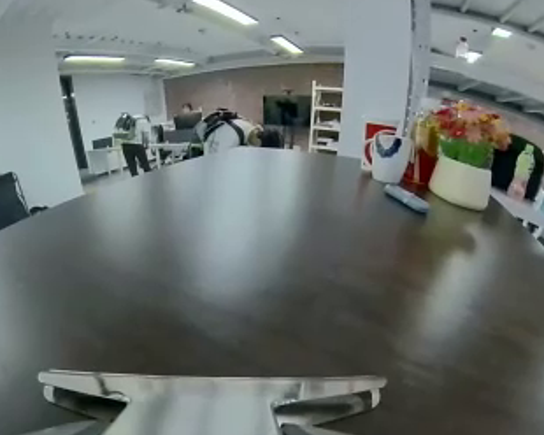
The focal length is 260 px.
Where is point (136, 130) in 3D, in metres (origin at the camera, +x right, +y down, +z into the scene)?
(-1.854, -1.352, 3.609)

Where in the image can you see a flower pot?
[460,162]

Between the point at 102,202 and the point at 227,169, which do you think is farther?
the point at 227,169

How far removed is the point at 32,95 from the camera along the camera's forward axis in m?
2.452

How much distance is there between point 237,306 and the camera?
0.166 meters

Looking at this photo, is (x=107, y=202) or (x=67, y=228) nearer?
(x=67, y=228)

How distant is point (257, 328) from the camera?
146 mm

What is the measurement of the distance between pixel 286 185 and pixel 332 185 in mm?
86

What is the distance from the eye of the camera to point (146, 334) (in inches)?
5.19

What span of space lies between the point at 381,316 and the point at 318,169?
0.494 m

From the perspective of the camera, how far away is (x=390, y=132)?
24.28 inches

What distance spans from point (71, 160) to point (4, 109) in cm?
110.6

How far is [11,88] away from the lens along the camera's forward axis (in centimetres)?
218.7

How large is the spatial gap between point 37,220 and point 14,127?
3409 millimetres

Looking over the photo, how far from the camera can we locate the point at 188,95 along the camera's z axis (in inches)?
217.07

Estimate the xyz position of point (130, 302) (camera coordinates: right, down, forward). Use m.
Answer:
(-0.096, 0.055, 0.157)

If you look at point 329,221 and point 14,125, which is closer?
point 329,221

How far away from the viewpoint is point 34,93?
247.1 cm
